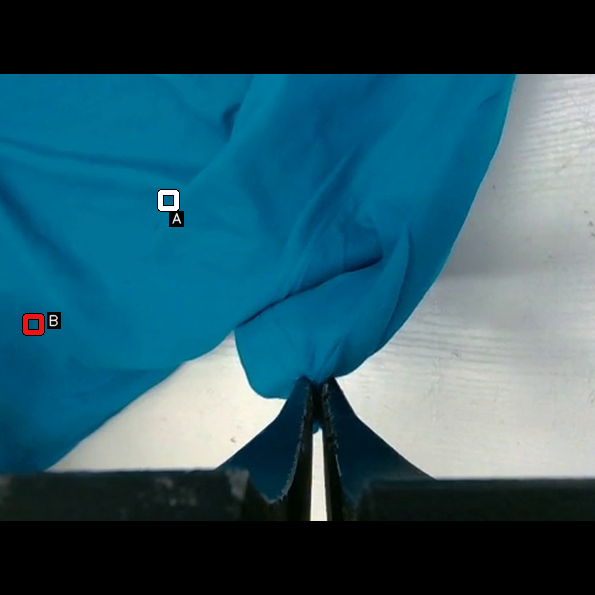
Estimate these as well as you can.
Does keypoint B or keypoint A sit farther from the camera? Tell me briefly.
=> I'd go with keypoint B.
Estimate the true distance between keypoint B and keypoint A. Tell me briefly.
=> Roughly 17 centimetres in a straight line.
